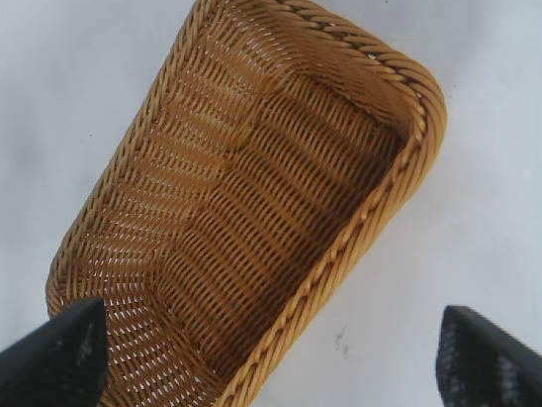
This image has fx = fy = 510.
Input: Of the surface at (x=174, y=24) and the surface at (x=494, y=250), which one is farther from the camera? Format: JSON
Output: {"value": "surface at (x=174, y=24)"}
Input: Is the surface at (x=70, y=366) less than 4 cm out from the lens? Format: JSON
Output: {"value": false}
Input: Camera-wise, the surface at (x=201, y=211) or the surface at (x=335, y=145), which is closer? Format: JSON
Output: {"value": "surface at (x=335, y=145)"}
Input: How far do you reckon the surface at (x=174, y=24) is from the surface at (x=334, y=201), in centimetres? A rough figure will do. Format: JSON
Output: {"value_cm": 24}
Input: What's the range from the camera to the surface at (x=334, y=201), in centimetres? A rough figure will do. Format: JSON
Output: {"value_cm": 34}
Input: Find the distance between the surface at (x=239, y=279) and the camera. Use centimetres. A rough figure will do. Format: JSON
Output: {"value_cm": 37}
